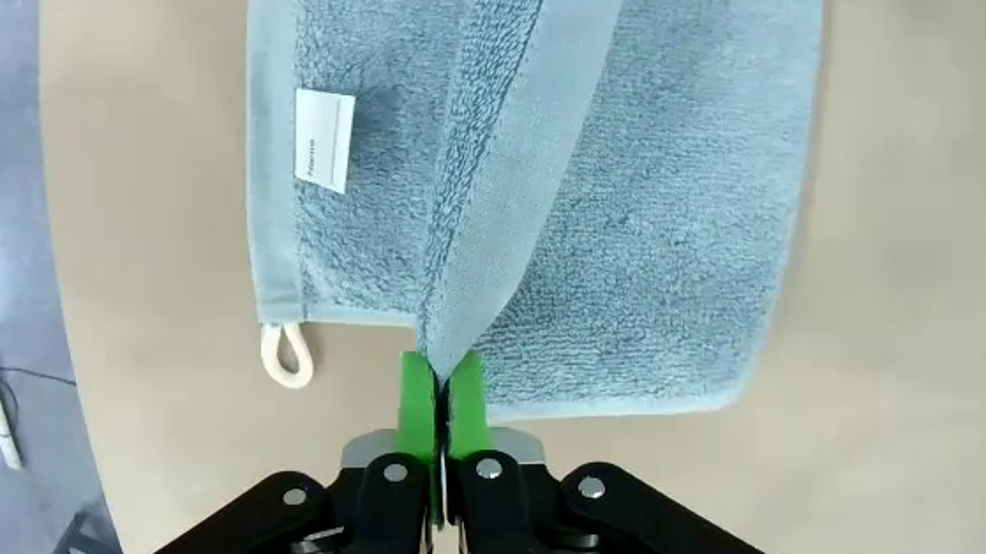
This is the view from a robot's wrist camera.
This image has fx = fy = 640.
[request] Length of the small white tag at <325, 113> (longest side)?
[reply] I'd put the small white tag at <325, 113> at 3.1 cm.
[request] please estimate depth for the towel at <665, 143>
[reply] Close to 19.3 cm.
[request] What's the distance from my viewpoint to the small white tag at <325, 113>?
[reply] Approximately 21.3 cm.
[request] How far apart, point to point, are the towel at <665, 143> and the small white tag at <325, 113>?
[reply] Around 11.3 cm.
